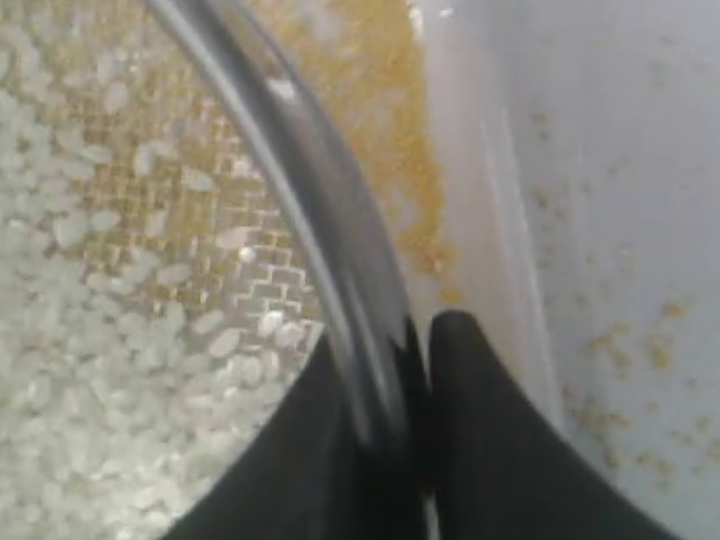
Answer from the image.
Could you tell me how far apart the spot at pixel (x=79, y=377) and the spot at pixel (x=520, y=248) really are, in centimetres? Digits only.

9.1

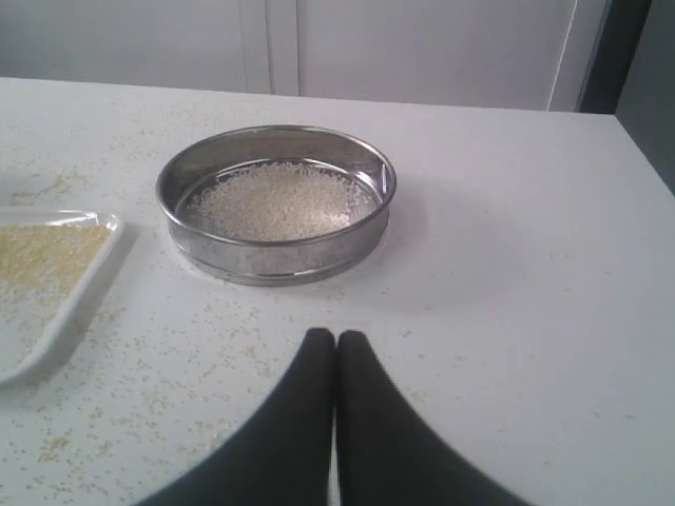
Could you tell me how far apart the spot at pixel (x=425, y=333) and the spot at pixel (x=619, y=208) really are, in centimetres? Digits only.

26.6

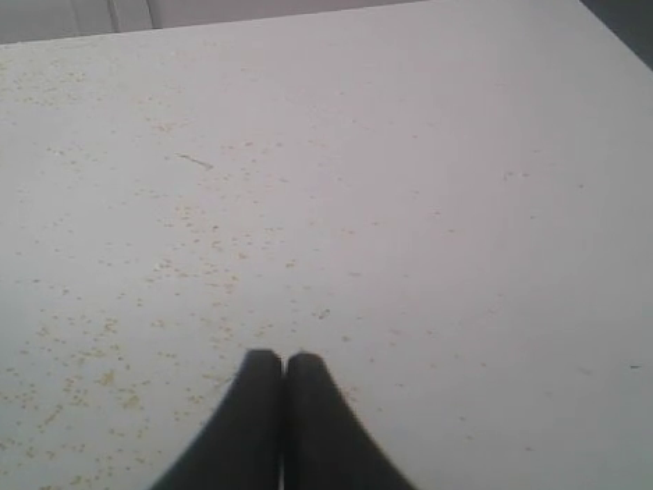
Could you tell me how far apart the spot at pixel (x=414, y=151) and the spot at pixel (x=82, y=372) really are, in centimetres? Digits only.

26.3

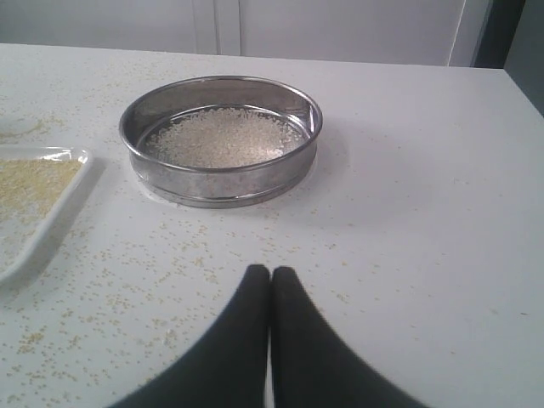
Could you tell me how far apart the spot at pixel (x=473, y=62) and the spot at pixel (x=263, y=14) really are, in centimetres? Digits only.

51.5

